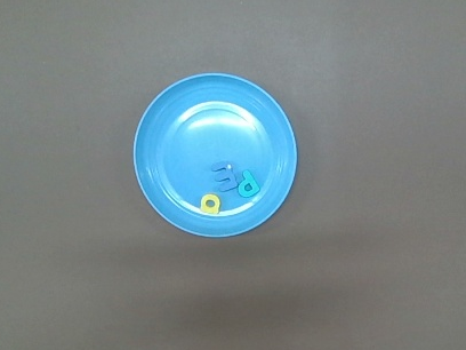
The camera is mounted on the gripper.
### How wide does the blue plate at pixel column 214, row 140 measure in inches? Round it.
8 inches

